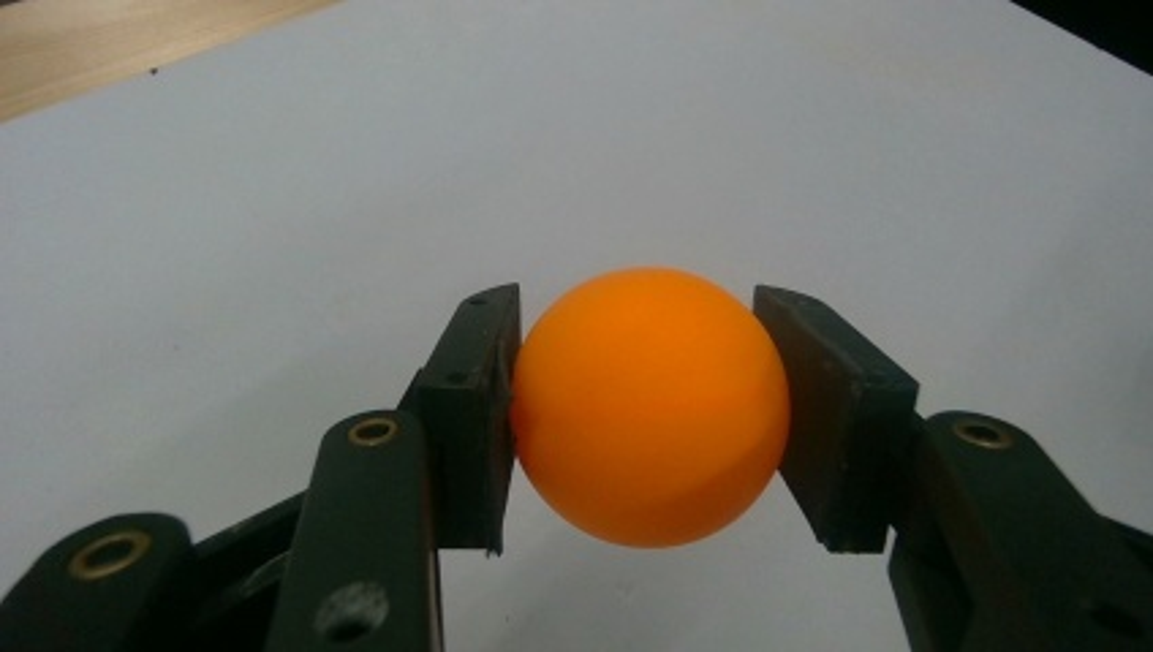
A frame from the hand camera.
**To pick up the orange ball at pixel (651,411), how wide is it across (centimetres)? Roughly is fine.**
4 cm

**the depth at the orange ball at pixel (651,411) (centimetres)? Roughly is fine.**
8 cm

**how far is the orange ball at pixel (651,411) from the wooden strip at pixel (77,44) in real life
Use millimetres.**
317 mm

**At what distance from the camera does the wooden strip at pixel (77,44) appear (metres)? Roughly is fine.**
0.25 m

